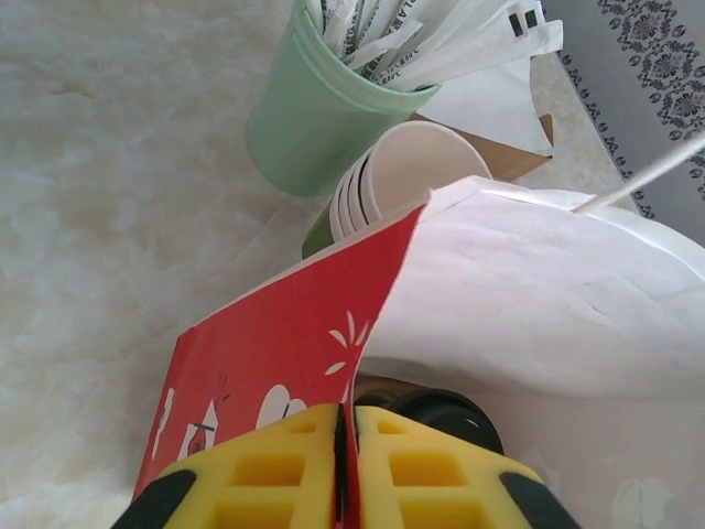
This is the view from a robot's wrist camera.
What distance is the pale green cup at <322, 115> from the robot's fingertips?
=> Roughly 22.8 centimeters.
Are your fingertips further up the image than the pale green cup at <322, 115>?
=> No.
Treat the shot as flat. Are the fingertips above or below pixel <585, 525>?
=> Above.
